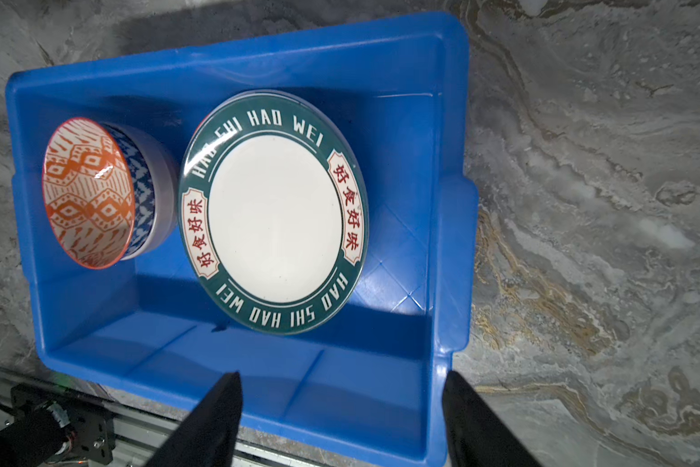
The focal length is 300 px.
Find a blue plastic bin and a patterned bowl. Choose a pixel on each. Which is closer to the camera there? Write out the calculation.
Blue plastic bin: at (342, 385), depth ≈ 24.1 cm
Patterned bowl: at (108, 166), depth ≈ 29.3 cm
Depths: 24.1 < 29.3
Answer: blue plastic bin
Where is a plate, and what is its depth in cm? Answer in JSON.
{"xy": [273, 204], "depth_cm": 25.4}
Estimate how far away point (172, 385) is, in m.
0.24
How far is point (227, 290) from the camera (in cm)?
27.6
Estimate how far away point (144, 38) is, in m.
0.33
